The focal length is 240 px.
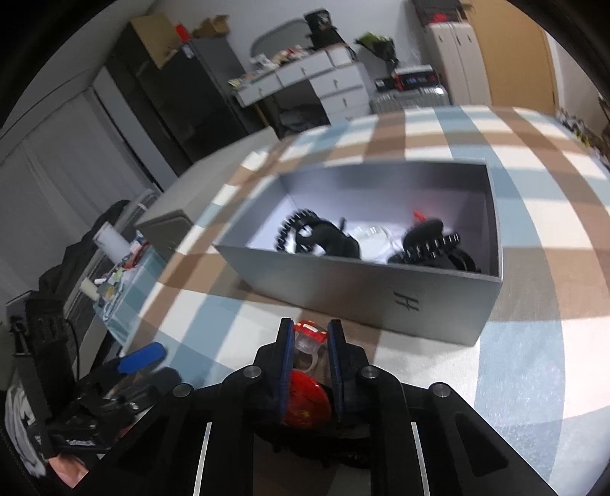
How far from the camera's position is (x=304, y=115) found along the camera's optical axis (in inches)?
64.24

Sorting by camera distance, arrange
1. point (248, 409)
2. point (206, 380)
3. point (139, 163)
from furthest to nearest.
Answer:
point (139, 163)
point (206, 380)
point (248, 409)

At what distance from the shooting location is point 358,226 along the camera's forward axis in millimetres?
207

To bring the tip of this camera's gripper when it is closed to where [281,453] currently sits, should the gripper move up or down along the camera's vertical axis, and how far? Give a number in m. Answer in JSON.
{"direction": "down", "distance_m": 0.077}

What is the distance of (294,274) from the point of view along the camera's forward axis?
137 mm

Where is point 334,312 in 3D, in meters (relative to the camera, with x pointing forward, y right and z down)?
(0.155, 0.015, 0.032)

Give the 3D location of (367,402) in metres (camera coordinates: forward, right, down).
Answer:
(0.067, 0.018, 0.045)

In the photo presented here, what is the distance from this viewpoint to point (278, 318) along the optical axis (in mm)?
180

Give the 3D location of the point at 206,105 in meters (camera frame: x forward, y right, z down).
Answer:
(1.505, -0.891, -1.350)

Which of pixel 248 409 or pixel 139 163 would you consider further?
pixel 139 163

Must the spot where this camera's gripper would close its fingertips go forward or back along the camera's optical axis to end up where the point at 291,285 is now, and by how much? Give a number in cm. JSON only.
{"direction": "forward", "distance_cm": 2.3}

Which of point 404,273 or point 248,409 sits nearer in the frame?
point 248,409

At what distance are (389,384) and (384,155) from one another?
302 millimetres

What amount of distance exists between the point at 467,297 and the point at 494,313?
0.061 metres

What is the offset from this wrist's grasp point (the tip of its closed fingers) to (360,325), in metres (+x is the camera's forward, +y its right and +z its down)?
(0.020, 0.030, 0.003)

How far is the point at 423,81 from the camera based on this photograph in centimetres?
85.3

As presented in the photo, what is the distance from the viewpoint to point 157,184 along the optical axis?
2529 millimetres

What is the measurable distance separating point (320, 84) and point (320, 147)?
127.6cm

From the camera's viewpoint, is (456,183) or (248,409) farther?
(456,183)

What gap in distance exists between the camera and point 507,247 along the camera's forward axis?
131 millimetres

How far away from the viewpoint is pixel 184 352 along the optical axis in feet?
0.646

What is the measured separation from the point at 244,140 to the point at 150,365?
23.66 inches

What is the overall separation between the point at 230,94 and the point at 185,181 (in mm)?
1456

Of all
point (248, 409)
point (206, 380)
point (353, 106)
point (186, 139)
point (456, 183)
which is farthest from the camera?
point (186, 139)

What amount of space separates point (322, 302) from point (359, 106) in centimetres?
161.5

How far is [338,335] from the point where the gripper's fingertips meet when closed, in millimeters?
28

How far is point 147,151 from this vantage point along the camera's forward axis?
210.1 centimetres
